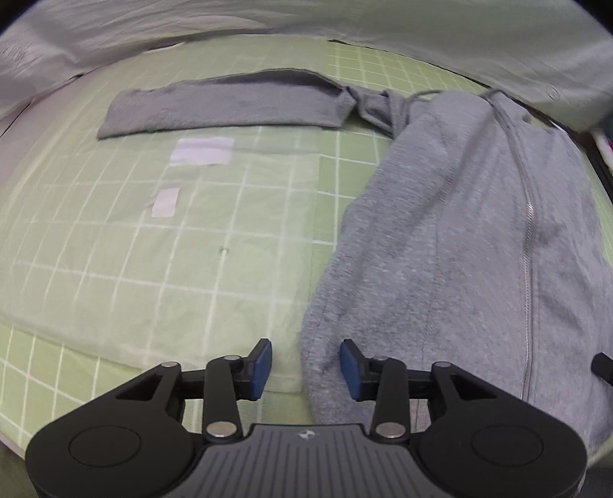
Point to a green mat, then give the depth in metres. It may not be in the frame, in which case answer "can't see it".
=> 115,268, 0.177 m
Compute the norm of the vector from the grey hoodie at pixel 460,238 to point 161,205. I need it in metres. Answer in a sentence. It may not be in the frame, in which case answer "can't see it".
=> The Euclidean distance from the grey hoodie at pixel 460,238 to point 161,205 measures 0.234 m.
